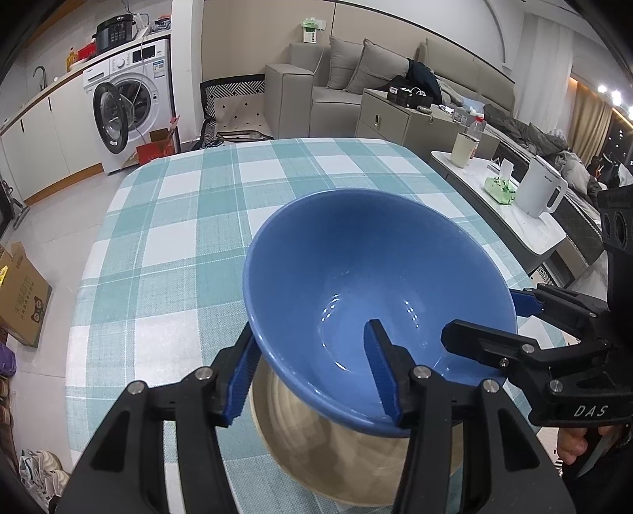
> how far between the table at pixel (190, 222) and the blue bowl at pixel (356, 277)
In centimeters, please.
Approx. 24.6cm.
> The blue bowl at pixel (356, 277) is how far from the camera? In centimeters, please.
Approx. 19.3cm.
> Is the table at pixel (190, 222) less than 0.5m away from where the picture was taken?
Yes.
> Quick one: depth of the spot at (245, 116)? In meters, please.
Approx. 1.753m.
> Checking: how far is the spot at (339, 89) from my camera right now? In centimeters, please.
Approx. 150.3cm.
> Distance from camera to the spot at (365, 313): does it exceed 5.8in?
Yes.
